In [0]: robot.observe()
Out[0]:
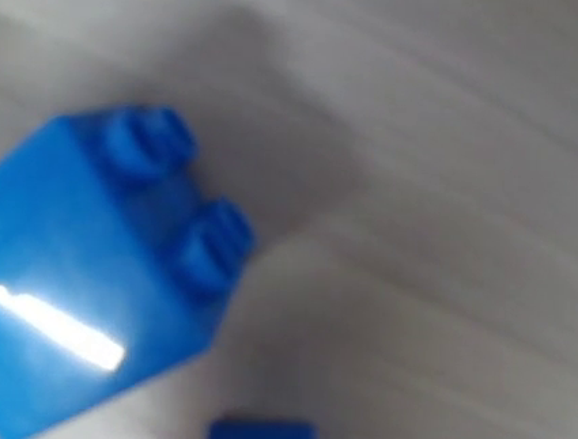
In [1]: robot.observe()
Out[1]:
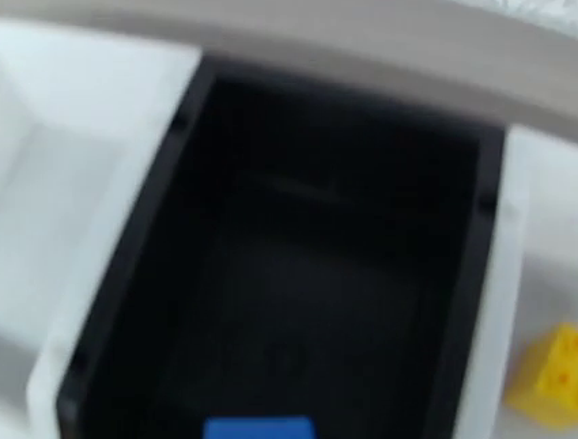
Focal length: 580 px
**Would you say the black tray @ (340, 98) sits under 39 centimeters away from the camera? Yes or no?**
yes

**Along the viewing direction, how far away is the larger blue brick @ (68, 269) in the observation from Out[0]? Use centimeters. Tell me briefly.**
It's roughly 6.1 centimeters from the lens.

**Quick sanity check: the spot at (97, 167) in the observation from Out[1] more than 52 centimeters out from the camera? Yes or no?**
no

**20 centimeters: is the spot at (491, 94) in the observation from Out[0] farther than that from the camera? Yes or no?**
no

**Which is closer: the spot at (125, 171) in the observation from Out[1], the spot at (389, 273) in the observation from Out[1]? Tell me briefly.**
The closer one is the spot at (125, 171) in the observation from Out[1].

